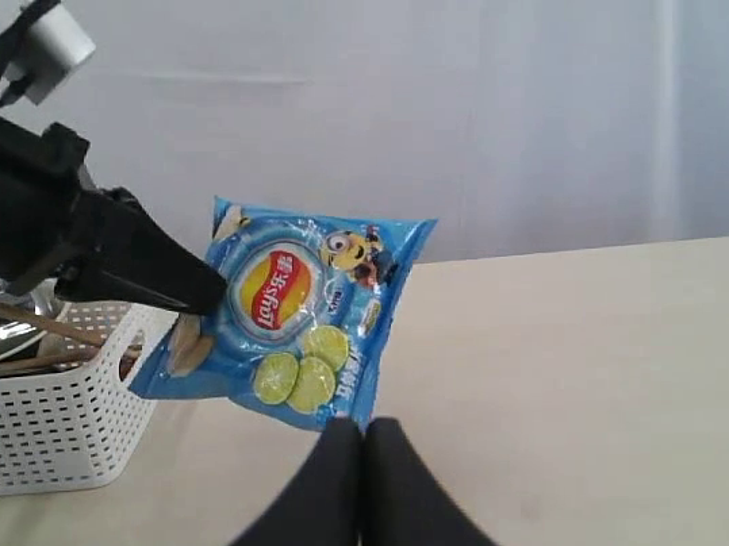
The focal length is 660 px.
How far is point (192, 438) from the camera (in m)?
0.470
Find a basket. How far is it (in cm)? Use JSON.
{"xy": [25, 407], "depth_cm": 39.4}
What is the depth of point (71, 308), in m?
0.524
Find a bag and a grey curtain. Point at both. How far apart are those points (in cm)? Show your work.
Bag: pixel (300, 318), depth ≈ 29.2 cm
Grey curtain: pixel (456, 122), depth ≈ 76.6 cm
Difference across the image ≈ 25.6 cm
Depth difference = 76.6 - 29.2 = 47.4 cm
Straight-line distance = sqrt(difference across the image^2 + depth difference^2) = sqrt(25.6^2 + 47.4^2) = 53.9 cm
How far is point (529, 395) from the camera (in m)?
0.481
